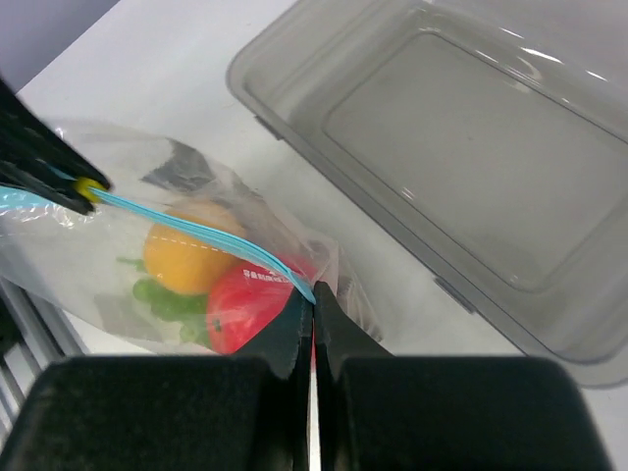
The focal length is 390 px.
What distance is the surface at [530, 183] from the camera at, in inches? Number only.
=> 14.5
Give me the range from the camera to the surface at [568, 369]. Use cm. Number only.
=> 24.2
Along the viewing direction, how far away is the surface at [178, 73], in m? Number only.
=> 0.532
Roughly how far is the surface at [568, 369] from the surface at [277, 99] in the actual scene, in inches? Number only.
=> 15.4
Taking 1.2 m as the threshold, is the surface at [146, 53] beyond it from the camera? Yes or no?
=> no
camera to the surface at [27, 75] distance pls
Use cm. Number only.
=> 62.7
